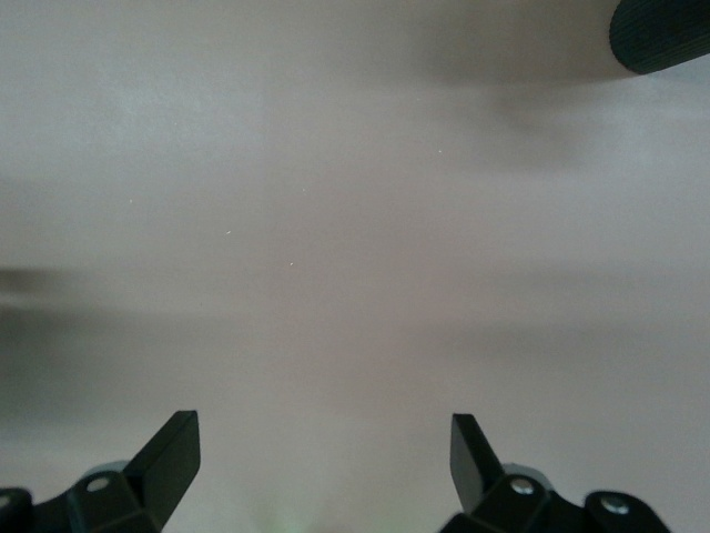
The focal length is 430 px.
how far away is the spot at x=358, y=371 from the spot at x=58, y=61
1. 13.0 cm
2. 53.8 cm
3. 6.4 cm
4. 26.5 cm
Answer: 2.
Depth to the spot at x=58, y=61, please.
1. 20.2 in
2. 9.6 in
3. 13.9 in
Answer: 1.
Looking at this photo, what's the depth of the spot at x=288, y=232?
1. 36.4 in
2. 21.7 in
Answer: 2.
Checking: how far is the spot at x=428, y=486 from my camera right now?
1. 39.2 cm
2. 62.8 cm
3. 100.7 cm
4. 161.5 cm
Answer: 2.
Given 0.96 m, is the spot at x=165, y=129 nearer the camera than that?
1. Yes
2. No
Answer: 1.
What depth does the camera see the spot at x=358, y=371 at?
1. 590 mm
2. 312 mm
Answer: 1.
